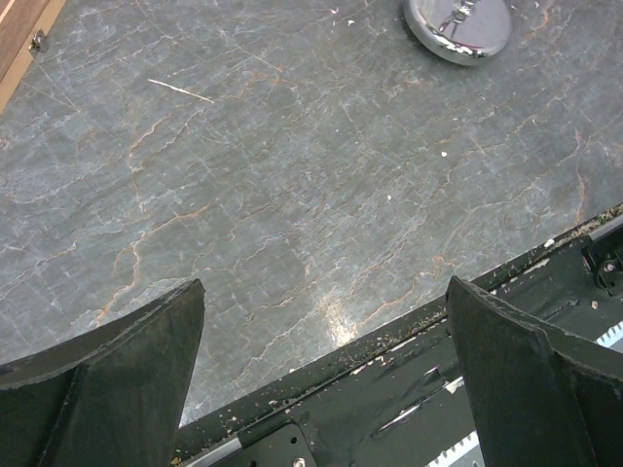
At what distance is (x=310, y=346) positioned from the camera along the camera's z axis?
0.415 metres

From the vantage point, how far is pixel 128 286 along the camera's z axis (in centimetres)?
39.2

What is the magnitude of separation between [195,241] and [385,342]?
0.715ft

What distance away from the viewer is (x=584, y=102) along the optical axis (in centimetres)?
58.8

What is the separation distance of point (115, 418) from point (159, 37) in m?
0.466

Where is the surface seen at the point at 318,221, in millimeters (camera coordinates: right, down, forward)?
(8, -13, 450)

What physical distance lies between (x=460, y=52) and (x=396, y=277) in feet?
0.978

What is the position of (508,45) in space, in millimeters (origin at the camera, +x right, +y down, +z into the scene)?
(279, -267, 581)

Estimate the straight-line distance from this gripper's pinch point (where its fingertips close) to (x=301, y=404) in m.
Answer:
0.288

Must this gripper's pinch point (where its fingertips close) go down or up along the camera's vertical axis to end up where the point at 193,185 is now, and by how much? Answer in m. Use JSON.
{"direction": "up", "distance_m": 0.067}

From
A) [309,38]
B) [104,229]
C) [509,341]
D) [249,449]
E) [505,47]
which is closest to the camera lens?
[509,341]

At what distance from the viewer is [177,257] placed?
408 millimetres

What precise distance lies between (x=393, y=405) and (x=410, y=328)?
79 mm

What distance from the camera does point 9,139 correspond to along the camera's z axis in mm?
401

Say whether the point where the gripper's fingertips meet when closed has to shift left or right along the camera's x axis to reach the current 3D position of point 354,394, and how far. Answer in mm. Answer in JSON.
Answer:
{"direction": "right", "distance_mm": 38}

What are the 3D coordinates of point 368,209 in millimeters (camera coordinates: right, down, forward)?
(64, -26, 466)

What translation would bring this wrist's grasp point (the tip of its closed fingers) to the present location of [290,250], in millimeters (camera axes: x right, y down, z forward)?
(-26, -1, 286)

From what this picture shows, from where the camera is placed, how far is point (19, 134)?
40.4cm

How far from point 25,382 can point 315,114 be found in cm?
44.8

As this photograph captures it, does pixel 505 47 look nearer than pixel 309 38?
No

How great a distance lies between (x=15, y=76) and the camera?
16.00 inches

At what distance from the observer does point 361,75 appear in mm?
509

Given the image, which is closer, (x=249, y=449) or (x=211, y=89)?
(x=249, y=449)

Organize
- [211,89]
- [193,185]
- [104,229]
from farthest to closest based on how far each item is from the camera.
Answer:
[211,89]
[193,185]
[104,229]

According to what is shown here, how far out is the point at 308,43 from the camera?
1.649ft

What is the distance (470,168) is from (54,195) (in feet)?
1.479

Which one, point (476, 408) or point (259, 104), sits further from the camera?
point (259, 104)
